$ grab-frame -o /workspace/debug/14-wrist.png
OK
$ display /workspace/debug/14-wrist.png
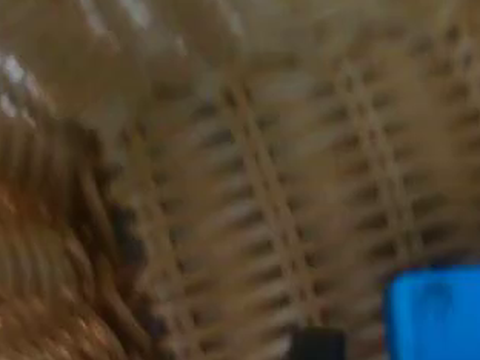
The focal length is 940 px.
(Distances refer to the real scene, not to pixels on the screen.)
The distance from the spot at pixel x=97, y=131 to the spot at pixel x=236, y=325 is 46 mm.
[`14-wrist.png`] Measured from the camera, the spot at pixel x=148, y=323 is 183 mm away.
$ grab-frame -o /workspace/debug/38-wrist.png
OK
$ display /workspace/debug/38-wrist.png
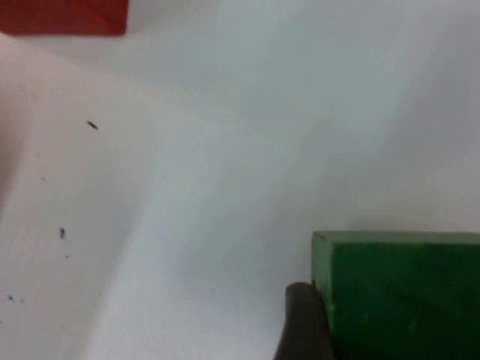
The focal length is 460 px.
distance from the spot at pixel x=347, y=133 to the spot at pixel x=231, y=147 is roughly 41 mm
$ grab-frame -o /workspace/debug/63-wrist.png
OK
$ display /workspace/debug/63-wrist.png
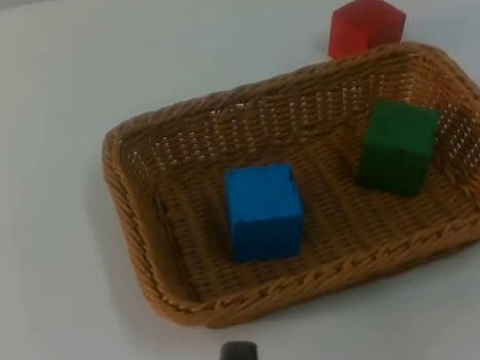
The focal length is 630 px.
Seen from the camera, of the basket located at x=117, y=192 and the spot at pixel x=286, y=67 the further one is the spot at pixel x=286, y=67.
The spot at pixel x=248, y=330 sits 435 mm from the camera.
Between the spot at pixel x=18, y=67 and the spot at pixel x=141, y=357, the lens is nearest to the spot at pixel x=141, y=357.
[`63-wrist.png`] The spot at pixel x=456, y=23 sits 674 mm from the camera.
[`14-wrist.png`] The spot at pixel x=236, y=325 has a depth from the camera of 182 mm.
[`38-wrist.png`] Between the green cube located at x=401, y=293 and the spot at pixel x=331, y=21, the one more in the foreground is the green cube located at x=401, y=293.
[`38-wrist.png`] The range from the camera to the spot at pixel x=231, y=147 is 163 mm.
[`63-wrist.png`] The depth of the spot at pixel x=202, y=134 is 511 mm.
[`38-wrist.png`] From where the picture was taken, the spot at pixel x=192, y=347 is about 162 mm away.
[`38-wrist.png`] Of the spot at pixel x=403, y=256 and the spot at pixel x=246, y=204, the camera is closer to the spot at pixel x=403, y=256.
